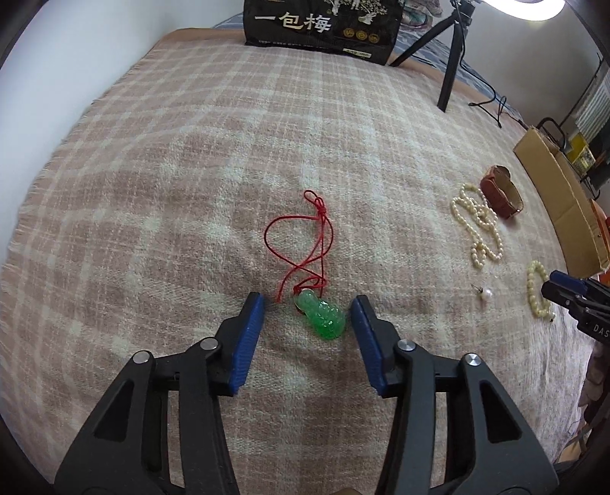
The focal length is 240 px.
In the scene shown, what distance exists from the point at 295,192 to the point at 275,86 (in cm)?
14.1

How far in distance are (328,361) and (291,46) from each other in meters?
0.388

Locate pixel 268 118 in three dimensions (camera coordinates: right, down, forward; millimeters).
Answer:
(-30, -99, 172)

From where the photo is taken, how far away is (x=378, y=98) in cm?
21.9

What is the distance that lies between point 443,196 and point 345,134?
9.5 centimetres

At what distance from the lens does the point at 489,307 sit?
12.9 cm

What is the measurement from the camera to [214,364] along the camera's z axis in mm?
68

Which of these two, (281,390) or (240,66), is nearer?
(281,390)

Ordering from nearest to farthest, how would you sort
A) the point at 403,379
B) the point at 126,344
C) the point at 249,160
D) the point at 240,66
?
the point at 403,379, the point at 126,344, the point at 249,160, the point at 240,66

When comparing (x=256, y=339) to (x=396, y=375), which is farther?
(x=256, y=339)

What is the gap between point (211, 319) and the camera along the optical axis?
0.345 feet

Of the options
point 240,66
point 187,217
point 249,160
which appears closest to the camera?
point 187,217

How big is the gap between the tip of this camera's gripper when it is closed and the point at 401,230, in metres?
0.076

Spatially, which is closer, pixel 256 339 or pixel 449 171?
pixel 256 339

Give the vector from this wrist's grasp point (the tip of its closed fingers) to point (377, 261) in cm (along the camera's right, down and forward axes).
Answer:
(4.2, -2.2, 0.1)

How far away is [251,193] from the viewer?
13.7 centimetres

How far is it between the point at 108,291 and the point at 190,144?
0.379 feet

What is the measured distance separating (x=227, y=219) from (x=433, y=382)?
124 mm

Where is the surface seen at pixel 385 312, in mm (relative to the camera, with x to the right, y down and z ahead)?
(44, 40, 120)

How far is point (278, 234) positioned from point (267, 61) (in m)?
0.245

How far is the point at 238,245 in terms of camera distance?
123mm

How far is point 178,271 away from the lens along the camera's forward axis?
0.366 feet

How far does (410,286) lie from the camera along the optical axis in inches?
5.05

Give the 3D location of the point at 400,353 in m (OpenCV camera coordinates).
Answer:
(0.033, 0.040, 0.070)

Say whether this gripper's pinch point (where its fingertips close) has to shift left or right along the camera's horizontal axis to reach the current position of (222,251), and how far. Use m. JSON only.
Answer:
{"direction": "left", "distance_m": 0.044}

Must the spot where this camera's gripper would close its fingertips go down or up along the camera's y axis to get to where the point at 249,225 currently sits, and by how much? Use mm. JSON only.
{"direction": "up", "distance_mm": 43}

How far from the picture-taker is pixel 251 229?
0.419ft
